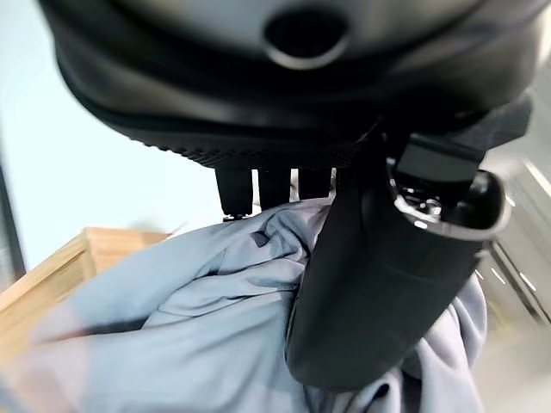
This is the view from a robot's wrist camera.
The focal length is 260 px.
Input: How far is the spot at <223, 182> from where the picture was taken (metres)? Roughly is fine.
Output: About 0.11 m
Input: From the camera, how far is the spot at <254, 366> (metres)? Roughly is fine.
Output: About 0.12 m
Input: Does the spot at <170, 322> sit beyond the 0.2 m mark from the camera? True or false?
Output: False
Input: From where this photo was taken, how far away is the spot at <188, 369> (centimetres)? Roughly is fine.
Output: About 12 cm
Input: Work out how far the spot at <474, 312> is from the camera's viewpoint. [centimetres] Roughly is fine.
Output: About 12 cm
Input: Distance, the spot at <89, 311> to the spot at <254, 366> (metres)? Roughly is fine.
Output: About 0.08 m
